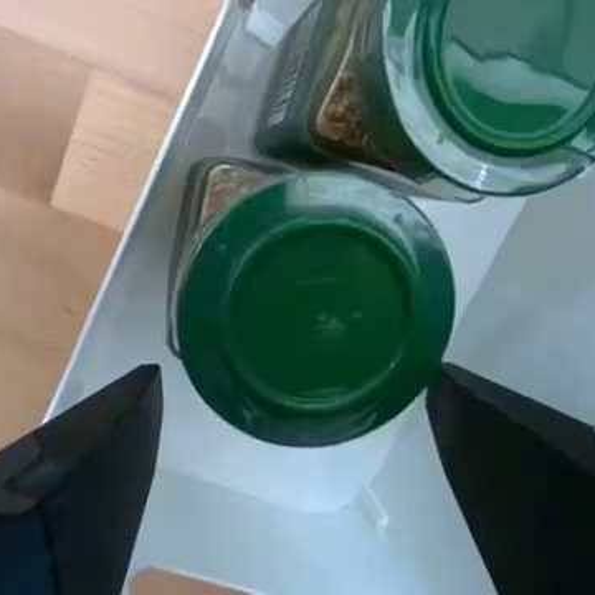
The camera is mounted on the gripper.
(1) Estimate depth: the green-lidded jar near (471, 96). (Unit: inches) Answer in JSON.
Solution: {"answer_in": 3.1}
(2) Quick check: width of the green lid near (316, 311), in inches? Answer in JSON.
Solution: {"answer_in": 1.8}
